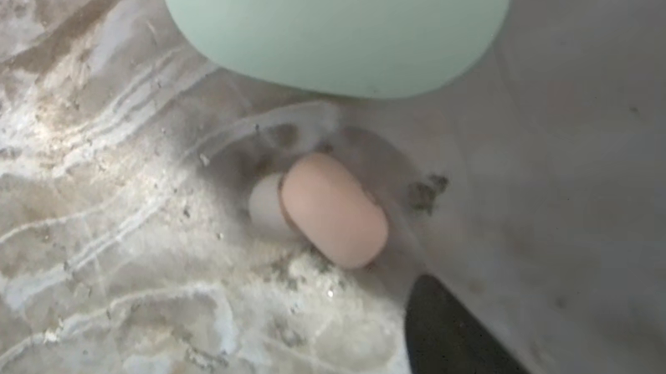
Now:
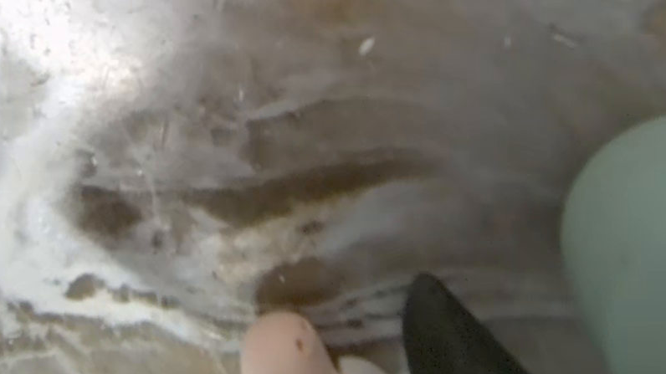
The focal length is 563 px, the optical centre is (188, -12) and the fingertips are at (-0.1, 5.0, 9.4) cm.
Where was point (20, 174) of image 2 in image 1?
out of view
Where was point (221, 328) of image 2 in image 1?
[49, 159]
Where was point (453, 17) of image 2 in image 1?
out of view
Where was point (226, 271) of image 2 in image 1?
[43, 111]
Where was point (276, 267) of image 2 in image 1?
[71, 95]
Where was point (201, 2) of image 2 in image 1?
out of view
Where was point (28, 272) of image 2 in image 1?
out of view
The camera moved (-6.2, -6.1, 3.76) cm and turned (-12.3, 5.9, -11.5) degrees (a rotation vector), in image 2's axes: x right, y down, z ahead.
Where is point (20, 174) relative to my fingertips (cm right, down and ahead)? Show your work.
Same point in image 1: out of view, so can't triangulate
Depth ~ 11.7 cm
Right of the camera ~ -3.5 cm
Down from the camera ~ 3.6 cm
Offset = (right, down, depth) - fingertips = (-3.5, 3.6, 11.7) - (-0.1, 5.0, 9.4) = (-3.4, -1.4, 2.3) cm
Between the fingers? no
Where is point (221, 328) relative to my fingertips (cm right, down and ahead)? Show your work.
Same point in image 1: (49, 159)
Lens distortion: small
With the camera's turn undone = (49, 159) rotated by (12.3, -5.9, 11.5) degrees = (-28, 1)
Parallax in y = 1 - 328 = -327 px
Pixels from centre = 1 - (-12) = 13 px
Depth = (focal length * move down - pixels from centre * move ahead) / parallax = (563 * (-6.1) - 13 * 3.76) / (-327) = (-3434.3 - 48.88) / (-327) = -3483.18 / (-327) = 10.7 cm
Right of the camera ~ 0.6 cm
Down from the camera ~ 6.1 cm
Offset = (right, down, depth) - fingertips = (0.6, 6.1, 10.7) - (-0.1, 5.0, 9.4) = (0.7, 1.1, 1.3) cm
Between the fingers? maybe
